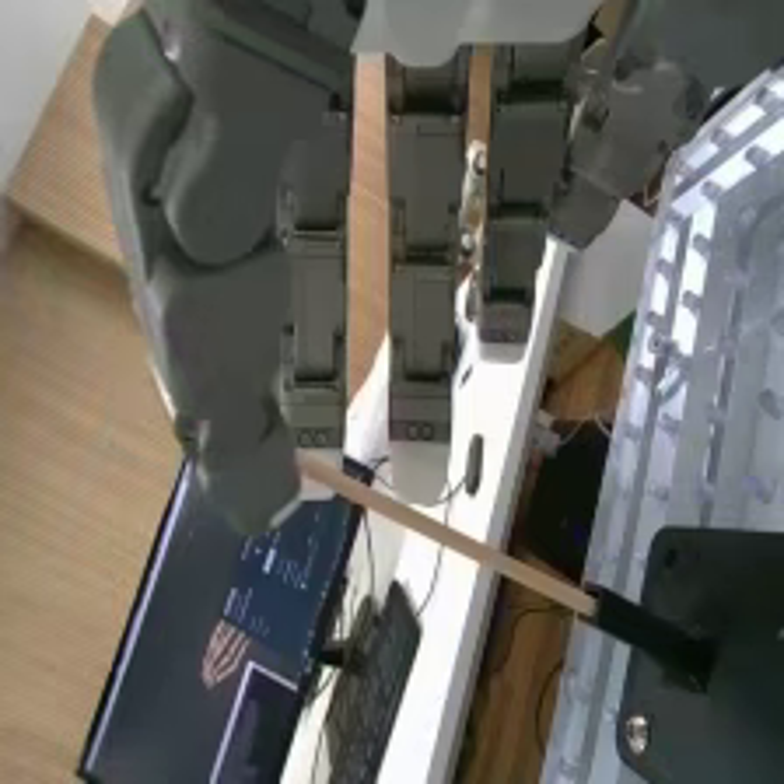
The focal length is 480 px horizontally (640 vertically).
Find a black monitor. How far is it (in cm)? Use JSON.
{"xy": [215, 663], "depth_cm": 81.5}
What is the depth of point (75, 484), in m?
2.283
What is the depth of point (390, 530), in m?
0.942
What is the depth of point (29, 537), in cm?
222.2
